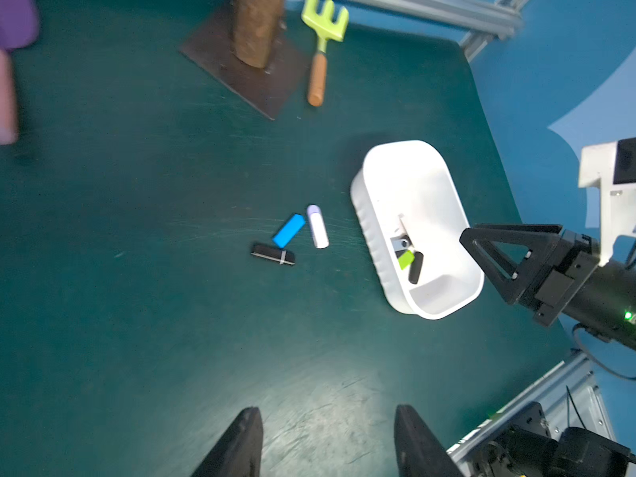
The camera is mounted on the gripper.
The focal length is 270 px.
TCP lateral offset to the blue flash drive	Left by 4.8 centimeters.
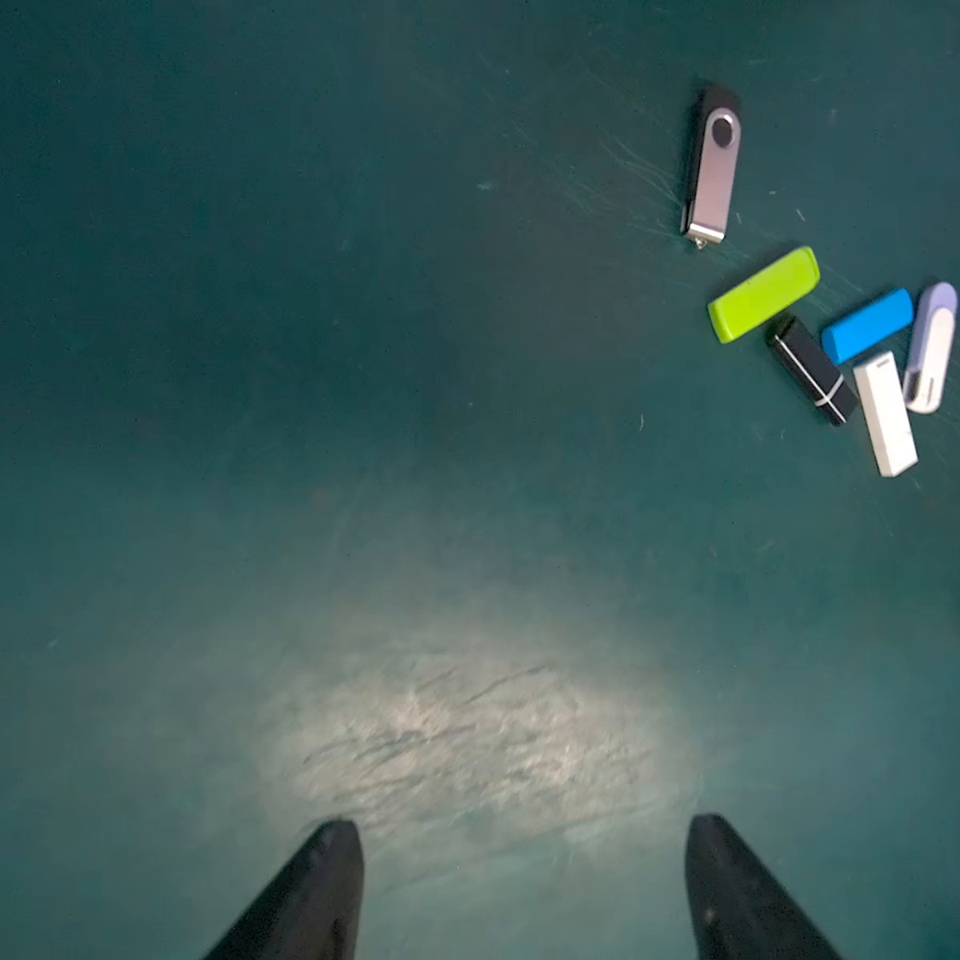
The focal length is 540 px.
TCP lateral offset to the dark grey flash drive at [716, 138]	Right by 7.8 centimeters.
